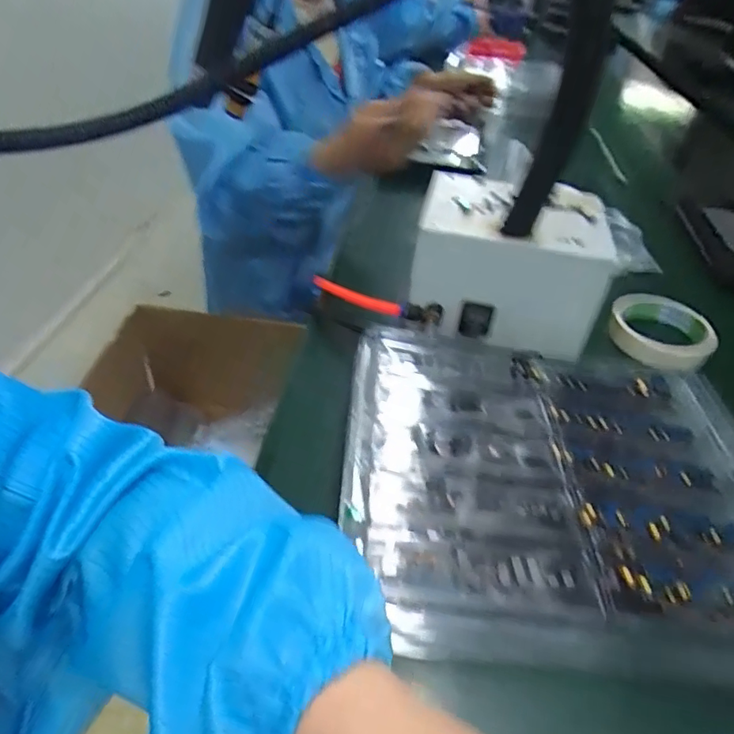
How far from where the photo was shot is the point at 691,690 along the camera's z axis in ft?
0.887

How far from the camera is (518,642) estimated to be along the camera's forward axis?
27.6 centimetres

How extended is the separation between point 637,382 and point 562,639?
8.70 inches

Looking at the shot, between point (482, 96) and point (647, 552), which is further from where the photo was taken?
point (482, 96)

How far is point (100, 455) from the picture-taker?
28.9 cm

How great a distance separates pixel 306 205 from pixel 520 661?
0.530 metres

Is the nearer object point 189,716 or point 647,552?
point 189,716

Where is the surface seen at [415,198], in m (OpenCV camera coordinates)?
(0.068, -0.235, 0.738)

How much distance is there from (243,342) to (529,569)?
0.567 m

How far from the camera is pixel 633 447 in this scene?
368mm

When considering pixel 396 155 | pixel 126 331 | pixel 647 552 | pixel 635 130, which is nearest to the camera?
pixel 647 552

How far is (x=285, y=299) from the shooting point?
33.81 inches

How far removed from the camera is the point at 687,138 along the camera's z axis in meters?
1.603

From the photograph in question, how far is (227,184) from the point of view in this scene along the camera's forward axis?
0.660 meters

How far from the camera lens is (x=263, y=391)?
2.542 feet

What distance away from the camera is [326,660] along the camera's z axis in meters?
0.206

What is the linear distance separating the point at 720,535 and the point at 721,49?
2.140 meters

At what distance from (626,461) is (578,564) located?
0.323 feet

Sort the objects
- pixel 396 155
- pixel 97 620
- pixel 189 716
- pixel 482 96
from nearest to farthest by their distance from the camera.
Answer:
pixel 189 716, pixel 97 620, pixel 396 155, pixel 482 96

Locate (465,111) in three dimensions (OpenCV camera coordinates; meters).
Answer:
(0.182, -0.472, 0.981)

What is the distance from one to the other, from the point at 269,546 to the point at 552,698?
178 mm

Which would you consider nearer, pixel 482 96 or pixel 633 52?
pixel 482 96

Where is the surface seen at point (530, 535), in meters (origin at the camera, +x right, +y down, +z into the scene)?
(0.092, 0.095, 0.298)
